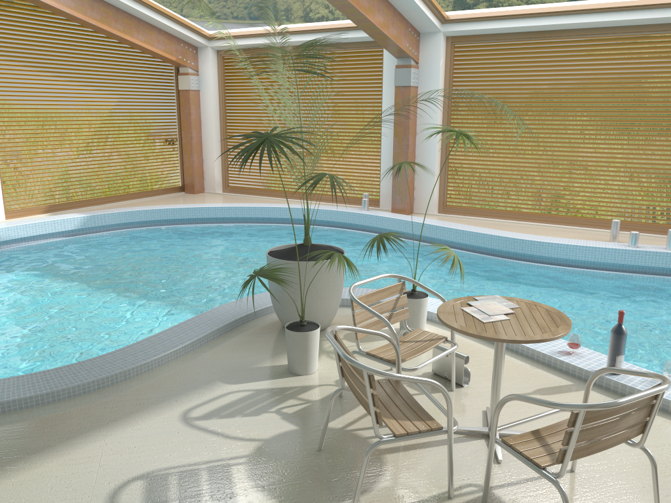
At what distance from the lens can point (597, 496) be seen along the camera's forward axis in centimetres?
278

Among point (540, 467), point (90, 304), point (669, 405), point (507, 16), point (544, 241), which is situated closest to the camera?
point (540, 467)

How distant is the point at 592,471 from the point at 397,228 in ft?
22.1

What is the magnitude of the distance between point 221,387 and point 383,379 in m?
1.25

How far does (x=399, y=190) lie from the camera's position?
10164 mm

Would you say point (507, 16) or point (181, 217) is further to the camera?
point (181, 217)

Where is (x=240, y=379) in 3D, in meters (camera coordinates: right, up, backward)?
(-0.65, -0.88, -3.97)

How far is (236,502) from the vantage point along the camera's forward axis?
2.73 m

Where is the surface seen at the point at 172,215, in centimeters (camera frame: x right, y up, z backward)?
(-292, 65, -1044)

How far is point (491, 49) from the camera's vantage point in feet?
31.6

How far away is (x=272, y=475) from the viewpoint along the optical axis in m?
2.94

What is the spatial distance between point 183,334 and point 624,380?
125 inches

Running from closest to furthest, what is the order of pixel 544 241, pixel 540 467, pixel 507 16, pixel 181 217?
1. pixel 540 467
2. pixel 544 241
3. pixel 507 16
4. pixel 181 217

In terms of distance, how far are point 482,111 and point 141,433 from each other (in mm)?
8320

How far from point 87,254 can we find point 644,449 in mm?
7717

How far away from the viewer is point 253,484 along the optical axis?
2.86 meters

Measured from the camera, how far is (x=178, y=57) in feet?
38.5

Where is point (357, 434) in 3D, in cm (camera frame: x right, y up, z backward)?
(12, -104, -331)

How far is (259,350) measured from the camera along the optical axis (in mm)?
4464

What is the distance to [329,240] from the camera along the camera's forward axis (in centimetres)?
945

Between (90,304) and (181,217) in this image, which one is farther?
(181,217)

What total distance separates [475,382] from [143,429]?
2152 millimetres

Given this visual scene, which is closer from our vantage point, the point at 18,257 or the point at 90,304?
the point at 90,304
